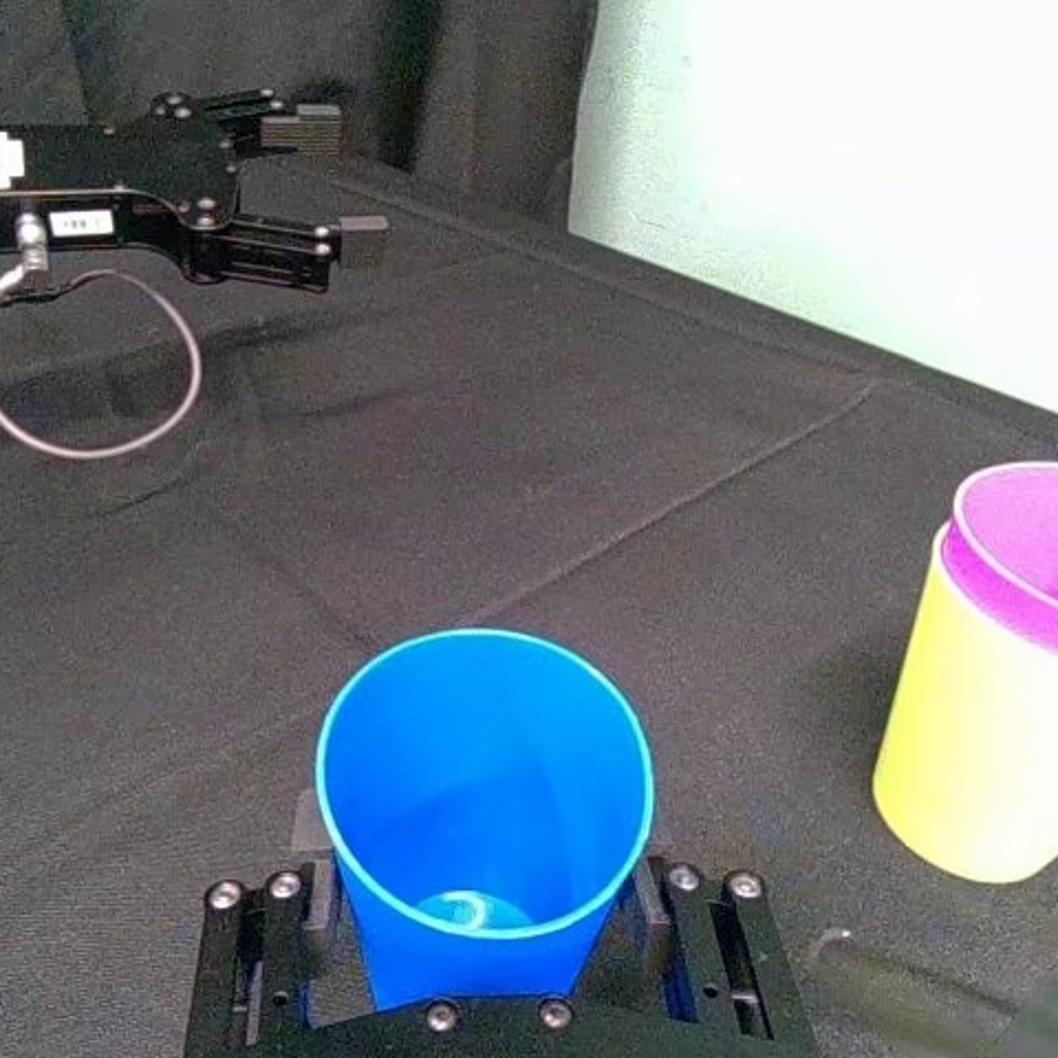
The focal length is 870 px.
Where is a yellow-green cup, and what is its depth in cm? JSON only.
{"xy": [995, 761], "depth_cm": 19.5}
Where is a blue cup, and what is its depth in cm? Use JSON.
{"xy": [481, 794], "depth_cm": 18.9}
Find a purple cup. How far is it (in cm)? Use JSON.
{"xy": [1041, 532], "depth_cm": 21.2}
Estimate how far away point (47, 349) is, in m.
0.476
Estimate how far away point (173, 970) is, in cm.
20.8
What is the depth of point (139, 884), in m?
0.226
